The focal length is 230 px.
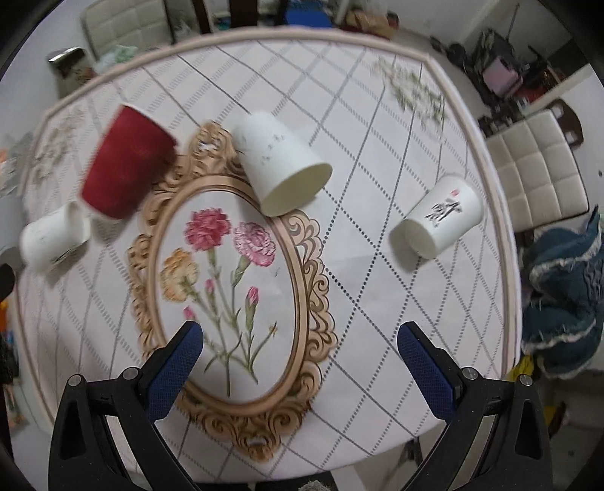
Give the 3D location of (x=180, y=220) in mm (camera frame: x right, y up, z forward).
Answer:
(-126, 38, 220)

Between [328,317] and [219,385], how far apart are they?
0.451 ft

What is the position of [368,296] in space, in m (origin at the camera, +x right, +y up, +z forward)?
(0.073, -0.042, 0.239)

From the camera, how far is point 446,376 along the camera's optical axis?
0.065m

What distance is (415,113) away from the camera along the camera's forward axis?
0.928ft

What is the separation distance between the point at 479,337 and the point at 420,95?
0.408 m

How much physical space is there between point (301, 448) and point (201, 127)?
40.5 cm

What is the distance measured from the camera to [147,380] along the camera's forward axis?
62 mm

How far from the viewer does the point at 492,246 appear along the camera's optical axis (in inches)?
10.93

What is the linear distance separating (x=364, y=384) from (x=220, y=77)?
442 millimetres

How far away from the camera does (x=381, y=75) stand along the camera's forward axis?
28.5 cm

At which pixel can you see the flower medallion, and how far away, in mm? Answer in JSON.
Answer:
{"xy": [230, 287], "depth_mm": 220}

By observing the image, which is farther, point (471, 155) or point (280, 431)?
point (471, 155)

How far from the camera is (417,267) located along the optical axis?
0.825 feet

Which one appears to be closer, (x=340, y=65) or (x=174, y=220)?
(x=174, y=220)

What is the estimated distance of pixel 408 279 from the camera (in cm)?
24.8

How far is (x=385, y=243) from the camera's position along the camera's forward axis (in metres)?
0.248
